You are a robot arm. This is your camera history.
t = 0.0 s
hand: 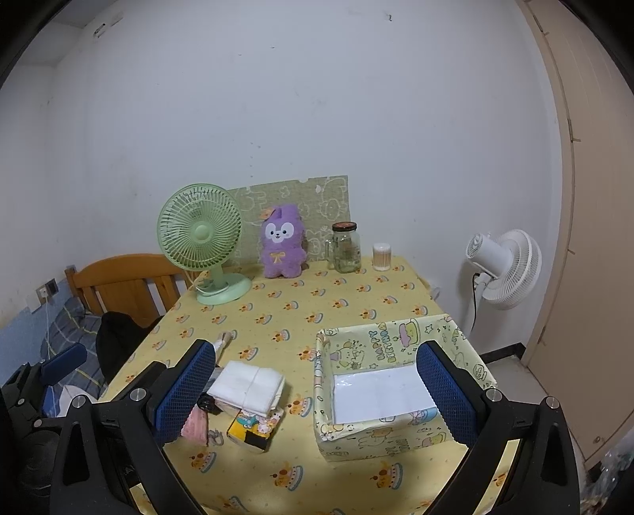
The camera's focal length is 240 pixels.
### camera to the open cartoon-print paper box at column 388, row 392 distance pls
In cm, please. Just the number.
30.9

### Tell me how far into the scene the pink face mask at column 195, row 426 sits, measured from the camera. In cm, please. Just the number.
26.1

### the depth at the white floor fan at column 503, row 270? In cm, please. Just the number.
62.4

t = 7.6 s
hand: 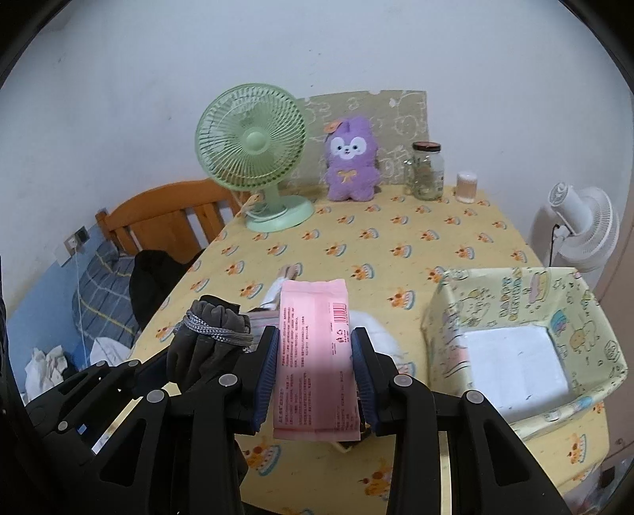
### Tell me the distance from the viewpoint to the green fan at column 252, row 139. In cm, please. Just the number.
37.1

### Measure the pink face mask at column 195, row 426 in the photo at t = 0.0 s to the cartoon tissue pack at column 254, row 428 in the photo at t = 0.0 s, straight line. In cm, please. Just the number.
9.1

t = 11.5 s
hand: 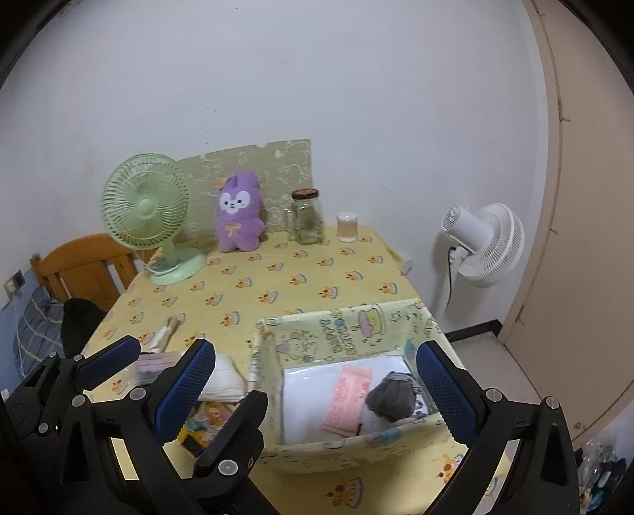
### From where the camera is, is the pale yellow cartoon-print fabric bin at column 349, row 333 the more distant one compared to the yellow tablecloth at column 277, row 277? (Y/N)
N

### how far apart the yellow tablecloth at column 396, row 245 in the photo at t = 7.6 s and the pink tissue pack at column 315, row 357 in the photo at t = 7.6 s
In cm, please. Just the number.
34.7

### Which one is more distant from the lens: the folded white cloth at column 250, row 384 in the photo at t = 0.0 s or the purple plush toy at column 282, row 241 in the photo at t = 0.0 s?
purple plush toy

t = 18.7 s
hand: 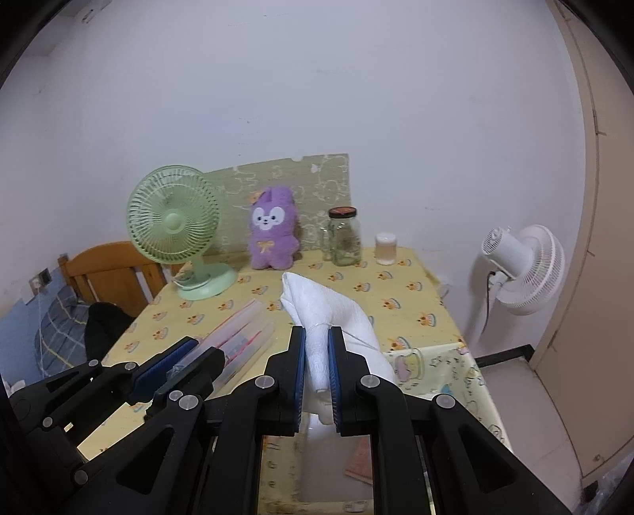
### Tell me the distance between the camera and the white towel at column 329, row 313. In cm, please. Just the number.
13.8

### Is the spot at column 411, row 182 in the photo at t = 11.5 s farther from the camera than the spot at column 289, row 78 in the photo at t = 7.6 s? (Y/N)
Y

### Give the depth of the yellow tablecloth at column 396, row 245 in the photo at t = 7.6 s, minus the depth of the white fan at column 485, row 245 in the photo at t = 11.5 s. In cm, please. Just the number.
-19.6

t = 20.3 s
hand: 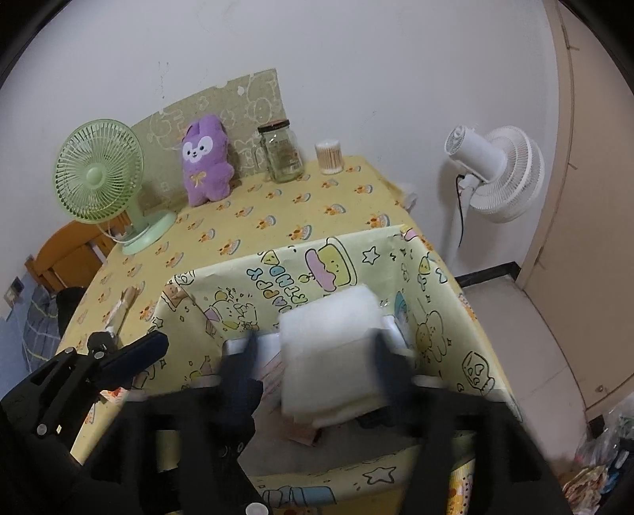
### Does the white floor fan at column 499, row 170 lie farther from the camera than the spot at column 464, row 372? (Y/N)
Y

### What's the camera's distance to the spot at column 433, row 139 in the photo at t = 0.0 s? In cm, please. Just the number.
65.8

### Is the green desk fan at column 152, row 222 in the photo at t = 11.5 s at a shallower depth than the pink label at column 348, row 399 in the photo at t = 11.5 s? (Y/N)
N

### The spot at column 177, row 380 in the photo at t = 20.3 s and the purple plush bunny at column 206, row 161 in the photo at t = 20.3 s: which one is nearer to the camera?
spot at column 177, row 380 in the photo at t = 20.3 s

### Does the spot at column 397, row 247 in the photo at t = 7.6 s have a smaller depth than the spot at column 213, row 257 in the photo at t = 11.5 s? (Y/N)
Y

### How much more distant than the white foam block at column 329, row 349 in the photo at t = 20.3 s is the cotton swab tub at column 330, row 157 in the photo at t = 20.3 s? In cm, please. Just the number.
35.3

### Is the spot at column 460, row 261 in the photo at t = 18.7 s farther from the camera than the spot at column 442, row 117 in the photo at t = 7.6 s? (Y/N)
Y

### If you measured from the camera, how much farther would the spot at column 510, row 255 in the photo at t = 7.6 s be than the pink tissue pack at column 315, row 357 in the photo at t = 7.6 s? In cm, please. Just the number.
22.6

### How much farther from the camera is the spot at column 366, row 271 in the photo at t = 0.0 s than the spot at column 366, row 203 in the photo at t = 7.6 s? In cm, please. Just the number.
15.5

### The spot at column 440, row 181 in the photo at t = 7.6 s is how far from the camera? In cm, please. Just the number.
50.9

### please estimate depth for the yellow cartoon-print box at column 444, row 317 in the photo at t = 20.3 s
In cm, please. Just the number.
12.0

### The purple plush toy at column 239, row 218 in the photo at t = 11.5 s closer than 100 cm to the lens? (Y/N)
Y

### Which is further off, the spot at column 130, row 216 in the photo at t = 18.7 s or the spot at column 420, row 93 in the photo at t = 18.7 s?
spot at column 420, row 93 in the photo at t = 18.7 s

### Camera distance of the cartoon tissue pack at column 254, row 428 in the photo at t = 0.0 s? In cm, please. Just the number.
25.6

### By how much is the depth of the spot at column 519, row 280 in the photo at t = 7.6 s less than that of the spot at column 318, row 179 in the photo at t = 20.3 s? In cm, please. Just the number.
32.4

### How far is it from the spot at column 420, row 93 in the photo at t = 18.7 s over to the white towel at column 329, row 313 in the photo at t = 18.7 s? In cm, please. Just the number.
69.6

